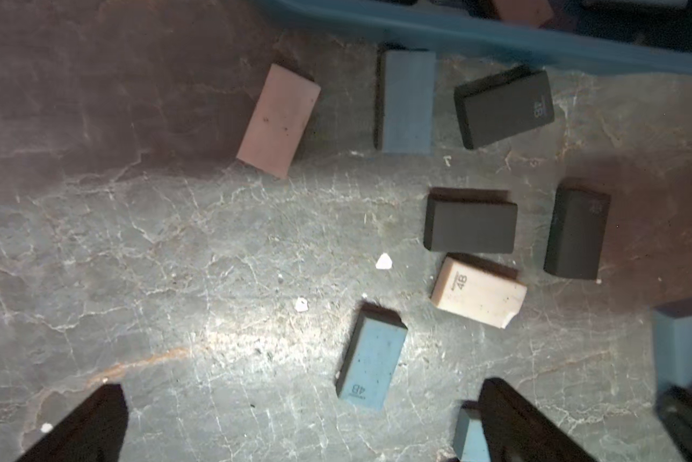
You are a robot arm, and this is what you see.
The Euclidean distance from the gripper fingertips to the white eraser at (477,291) is 13 centimetres.
